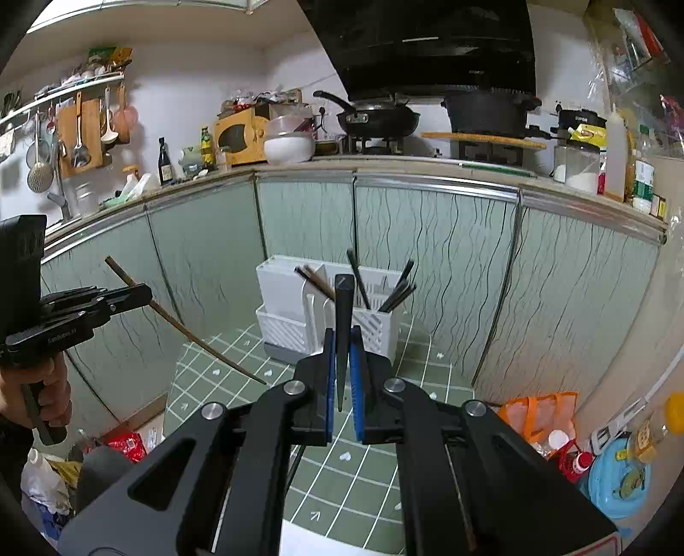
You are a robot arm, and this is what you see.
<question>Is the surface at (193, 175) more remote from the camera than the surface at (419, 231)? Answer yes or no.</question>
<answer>Yes.</answer>
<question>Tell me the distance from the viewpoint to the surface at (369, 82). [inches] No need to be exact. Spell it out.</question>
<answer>Thirty-nine inches.</answer>
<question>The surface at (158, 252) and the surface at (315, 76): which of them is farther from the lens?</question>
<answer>The surface at (315, 76).</answer>
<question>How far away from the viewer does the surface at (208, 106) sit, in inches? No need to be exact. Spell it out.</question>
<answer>Forty-five inches.</answer>
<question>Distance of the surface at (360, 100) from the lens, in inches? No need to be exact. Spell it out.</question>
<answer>Forty-four inches.</answer>
